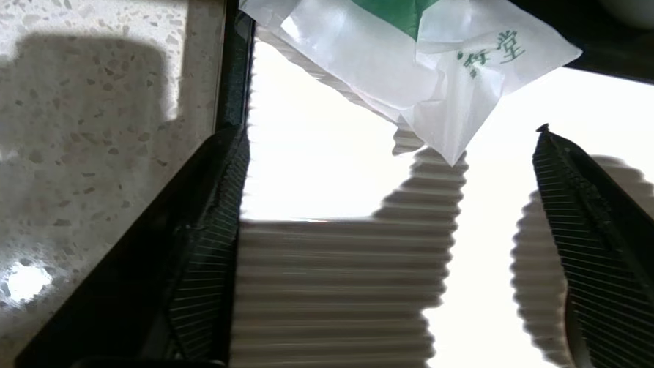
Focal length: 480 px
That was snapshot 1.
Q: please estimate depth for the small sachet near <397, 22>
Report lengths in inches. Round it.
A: about 6 inches
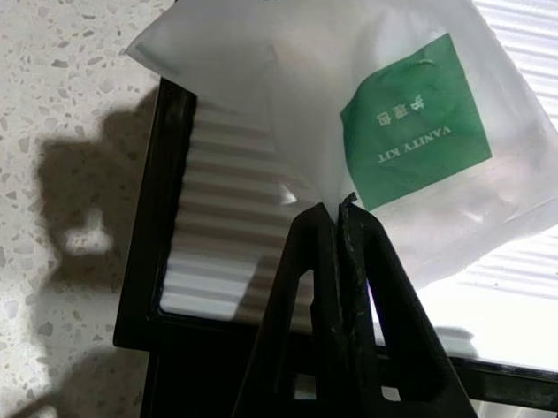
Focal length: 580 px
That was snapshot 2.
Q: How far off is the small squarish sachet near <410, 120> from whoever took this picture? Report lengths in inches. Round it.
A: about 5 inches
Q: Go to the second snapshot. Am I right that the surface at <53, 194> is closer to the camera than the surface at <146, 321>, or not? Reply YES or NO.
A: NO
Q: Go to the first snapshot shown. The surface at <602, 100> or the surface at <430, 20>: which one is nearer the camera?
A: the surface at <430, 20>
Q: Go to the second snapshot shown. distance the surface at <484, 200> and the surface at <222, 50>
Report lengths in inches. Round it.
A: about 3 inches
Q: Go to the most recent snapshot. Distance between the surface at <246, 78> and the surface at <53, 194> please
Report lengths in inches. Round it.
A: about 4 inches
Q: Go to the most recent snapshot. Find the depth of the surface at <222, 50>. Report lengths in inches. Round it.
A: about 5 inches
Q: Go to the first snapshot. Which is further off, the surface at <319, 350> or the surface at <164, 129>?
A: the surface at <164, 129>
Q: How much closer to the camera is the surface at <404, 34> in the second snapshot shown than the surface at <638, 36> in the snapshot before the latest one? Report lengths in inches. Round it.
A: 3 inches
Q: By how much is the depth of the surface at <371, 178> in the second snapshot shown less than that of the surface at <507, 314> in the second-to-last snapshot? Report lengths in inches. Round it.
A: 2 inches
